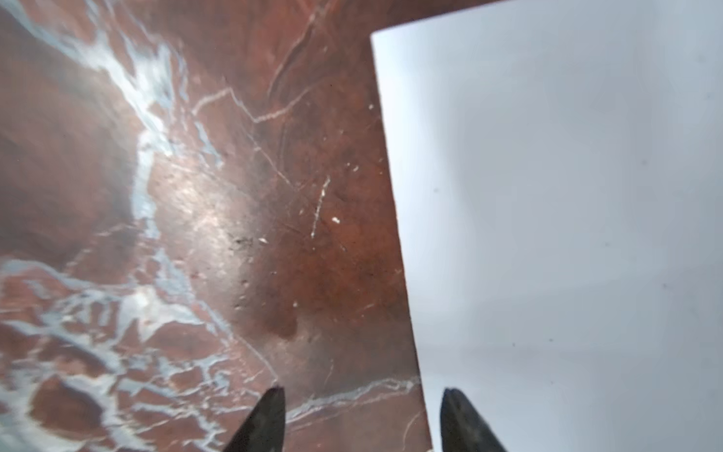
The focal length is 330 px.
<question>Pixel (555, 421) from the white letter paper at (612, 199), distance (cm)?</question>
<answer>8.7 cm</answer>
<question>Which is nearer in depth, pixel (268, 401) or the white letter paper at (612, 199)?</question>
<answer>Pixel (268, 401)</answer>
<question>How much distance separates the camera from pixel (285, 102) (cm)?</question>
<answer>9.2 cm</answer>
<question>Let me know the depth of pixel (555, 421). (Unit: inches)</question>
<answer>5.4 in</answer>
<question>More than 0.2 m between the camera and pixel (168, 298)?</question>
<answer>Nope</answer>
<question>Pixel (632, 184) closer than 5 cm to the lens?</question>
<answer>Nope</answer>
